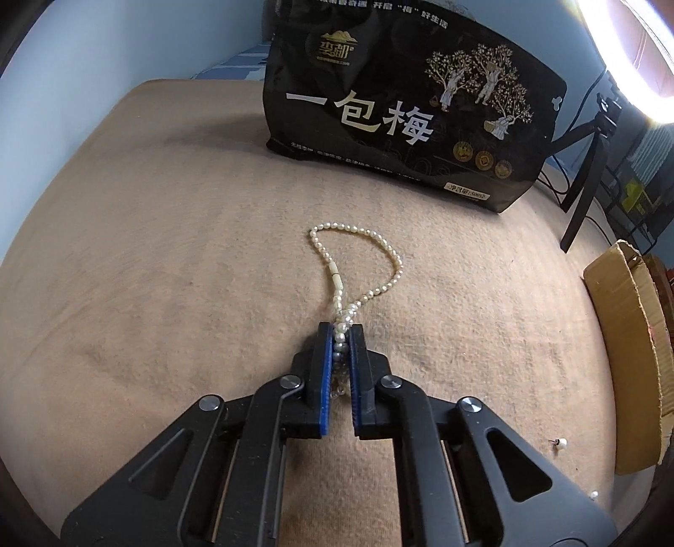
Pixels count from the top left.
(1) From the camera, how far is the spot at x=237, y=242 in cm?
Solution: The camera is separated from the spot at x=237, y=242 by 14.2 centimeters.
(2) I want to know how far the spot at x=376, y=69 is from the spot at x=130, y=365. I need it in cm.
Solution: The 3D distance between the spot at x=376, y=69 and the spot at x=130, y=365 comes to 23.1 centimeters.
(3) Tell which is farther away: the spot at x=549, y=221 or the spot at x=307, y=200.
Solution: Checking the spot at x=549, y=221 against the spot at x=307, y=200, the farther from the camera turns out to be the spot at x=549, y=221.
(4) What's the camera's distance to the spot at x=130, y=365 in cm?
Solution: Judging by eye, the spot at x=130, y=365 is 9.0 centimeters from the camera.
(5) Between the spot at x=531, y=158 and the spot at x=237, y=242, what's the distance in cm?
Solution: Measured in 3D, the distance from the spot at x=531, y=158 to the spot at x=237, y=242 is 23.7 centimeters.
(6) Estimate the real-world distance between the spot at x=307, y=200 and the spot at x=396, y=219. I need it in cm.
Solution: A string stretched from the spot at x=307, y=200 to the spot at x=396, y=219 would measure 6.3 centimeters.
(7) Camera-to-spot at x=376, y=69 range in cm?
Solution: The spot at x=376, y=69 appears at a camera distance of 14.1 centimeters.
